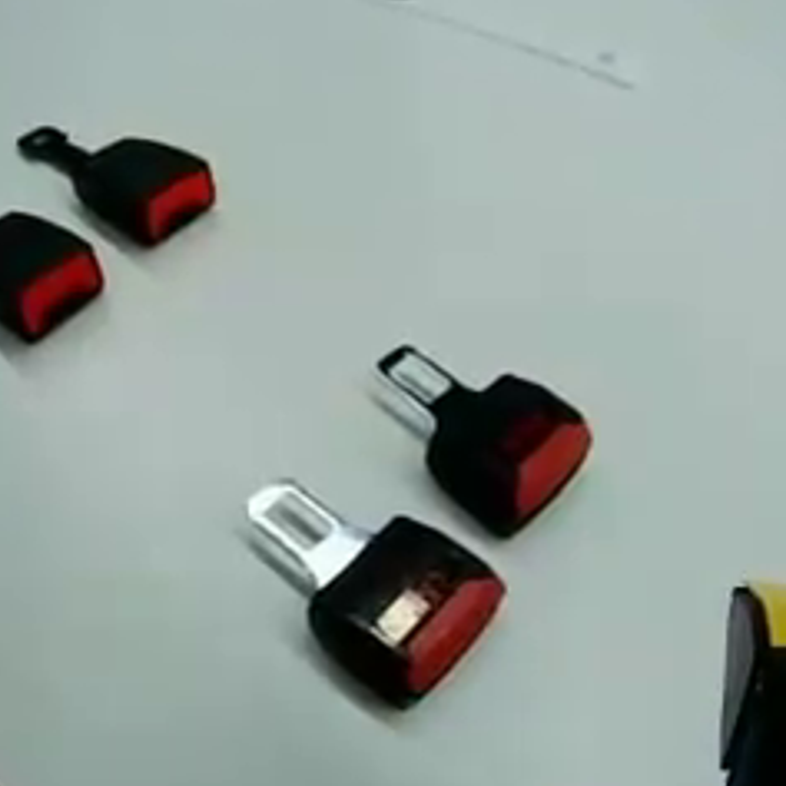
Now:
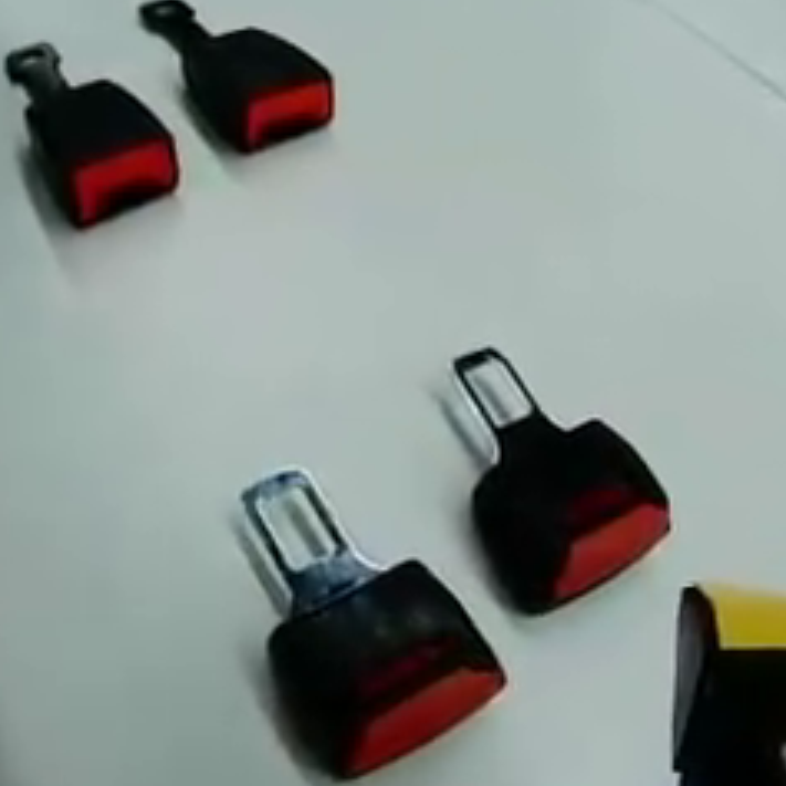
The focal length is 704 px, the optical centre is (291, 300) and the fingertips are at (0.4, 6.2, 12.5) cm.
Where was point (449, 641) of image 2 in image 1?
[455, 571]
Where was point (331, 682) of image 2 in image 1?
[371, 632]
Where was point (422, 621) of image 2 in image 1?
[430, 562]
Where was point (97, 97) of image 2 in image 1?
[11, 228]
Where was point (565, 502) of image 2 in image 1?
[500, 436]
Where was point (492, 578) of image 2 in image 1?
[464, 516]
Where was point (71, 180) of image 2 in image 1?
[16, 303]
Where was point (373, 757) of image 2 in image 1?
[426, 680]
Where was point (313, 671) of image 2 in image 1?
[352, 628]
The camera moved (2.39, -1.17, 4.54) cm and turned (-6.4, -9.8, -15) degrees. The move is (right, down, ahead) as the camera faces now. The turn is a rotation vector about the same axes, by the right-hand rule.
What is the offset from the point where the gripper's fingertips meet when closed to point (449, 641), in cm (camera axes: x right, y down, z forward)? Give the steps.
Same point in image 1: (455, 571)
Lens distortion: too large to triangulate
Depth ≈ 15.3 cm
Right of the camera ≈ 3.8 cm
Down from the camera ≈ 8.3 cm
From the fingertips = (right, down, depth) - fingertips = (3.8, 8.3, 15.3) - (0.4, 6.2, 12.5) = (3.4, 2.1, 2.8) cm
Is that point where the fingertips would close? no
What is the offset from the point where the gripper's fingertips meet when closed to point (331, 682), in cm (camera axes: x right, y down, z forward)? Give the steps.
Same point in image 1: (371, 632)
Lens distortion: too large to triangulate
Depth ≈ 14.9 cm
Right of the camera ≈ 1.0 cm
Down from the camera ≈ 9.1 cm
From the fingertips = (right, down, depth) - fingertips = (1.0, 9.1, 14.9) - (0.4, 6.2, 12.5) = (0.6, 2.9, 2.4) cm
Is that point where the fingertips would close? no
